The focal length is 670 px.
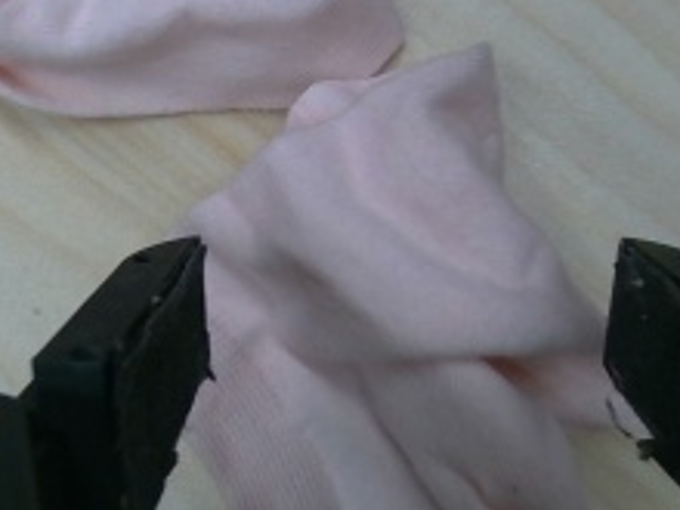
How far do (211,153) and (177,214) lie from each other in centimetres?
1.5

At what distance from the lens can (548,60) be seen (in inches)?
5.41

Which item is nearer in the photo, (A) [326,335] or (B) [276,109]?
(A) [326,335]

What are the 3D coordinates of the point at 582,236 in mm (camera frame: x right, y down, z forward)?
(50, -4, 136)

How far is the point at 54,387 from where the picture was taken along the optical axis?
6.5 cm

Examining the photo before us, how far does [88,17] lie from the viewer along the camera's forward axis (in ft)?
0.447

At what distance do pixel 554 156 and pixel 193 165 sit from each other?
7.5 centimetres

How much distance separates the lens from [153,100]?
0.138 meters

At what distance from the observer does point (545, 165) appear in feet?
0.449

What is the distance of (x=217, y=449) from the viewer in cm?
13.7

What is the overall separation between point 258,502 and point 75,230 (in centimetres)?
6.7

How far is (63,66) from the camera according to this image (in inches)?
5.48

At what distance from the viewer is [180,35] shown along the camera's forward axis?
13.7 cm

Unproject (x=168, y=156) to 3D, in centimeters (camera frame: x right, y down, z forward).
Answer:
(-3.5, -2.1, 14.0)

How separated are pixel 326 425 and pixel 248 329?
22 millimetres

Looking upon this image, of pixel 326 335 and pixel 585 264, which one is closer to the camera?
pixel 326 335

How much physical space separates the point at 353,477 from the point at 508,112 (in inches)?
3.09

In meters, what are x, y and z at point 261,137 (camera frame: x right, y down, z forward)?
(-0.016, -0.024, 0.139)

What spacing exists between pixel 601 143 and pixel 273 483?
0.095 meters

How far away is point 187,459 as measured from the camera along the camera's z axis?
0.138 m
